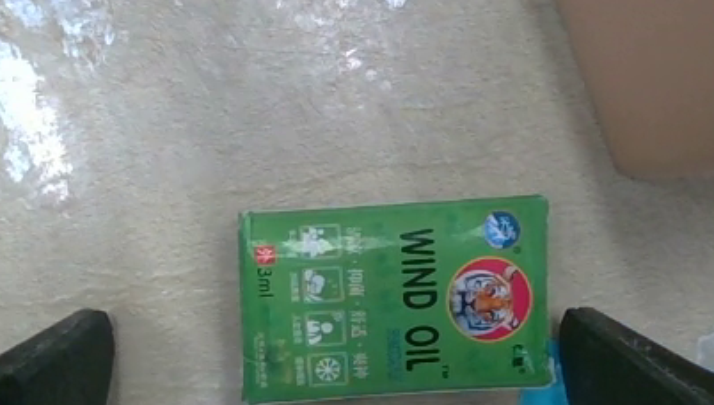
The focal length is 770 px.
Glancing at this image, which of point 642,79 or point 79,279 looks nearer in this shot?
point 642,79

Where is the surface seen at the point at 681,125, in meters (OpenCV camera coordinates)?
(0.051, -0.012, 0.124)

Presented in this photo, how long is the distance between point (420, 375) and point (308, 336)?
2.1 cm

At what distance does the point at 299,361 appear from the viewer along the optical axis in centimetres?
13.5

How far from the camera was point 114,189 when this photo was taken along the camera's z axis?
6.03 inches

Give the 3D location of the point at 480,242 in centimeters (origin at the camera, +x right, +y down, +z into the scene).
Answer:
(2.2, 0.7, 13.7)

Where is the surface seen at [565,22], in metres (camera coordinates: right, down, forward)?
(0.041, -0.035, 0.153)

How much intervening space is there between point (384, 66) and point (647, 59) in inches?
1.98

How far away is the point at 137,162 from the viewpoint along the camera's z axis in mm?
153

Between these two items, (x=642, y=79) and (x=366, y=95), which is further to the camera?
(x=366, y=95)

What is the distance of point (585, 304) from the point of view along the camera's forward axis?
0.156 meters

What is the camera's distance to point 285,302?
13.5 centimetres

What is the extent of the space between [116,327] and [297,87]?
60mm

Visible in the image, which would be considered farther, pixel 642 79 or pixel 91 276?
pixel 91 276

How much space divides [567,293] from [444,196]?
32 mm

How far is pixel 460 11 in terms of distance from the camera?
155mm

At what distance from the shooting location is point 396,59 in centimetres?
15.5

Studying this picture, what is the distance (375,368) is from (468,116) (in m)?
0.054

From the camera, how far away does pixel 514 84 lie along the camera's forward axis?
15.5 cm

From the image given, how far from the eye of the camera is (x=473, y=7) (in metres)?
0.155
